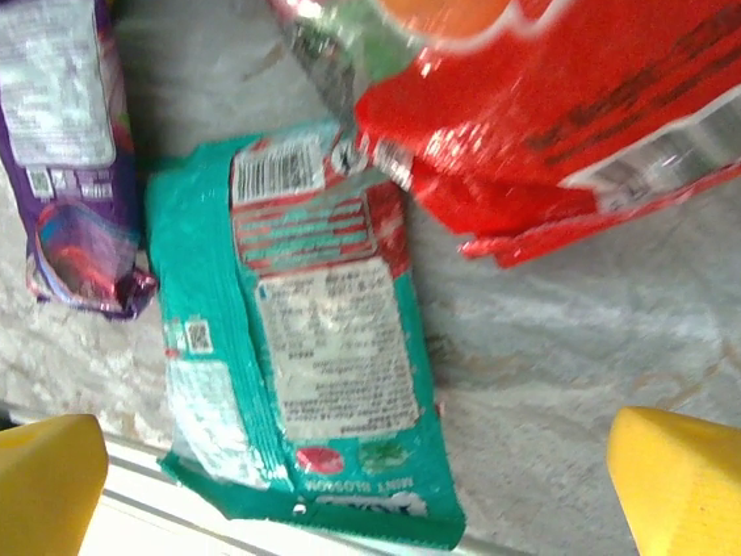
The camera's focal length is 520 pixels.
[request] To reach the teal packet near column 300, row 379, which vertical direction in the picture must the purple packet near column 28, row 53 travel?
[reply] down
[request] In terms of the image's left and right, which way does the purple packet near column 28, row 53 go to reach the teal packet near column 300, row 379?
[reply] right
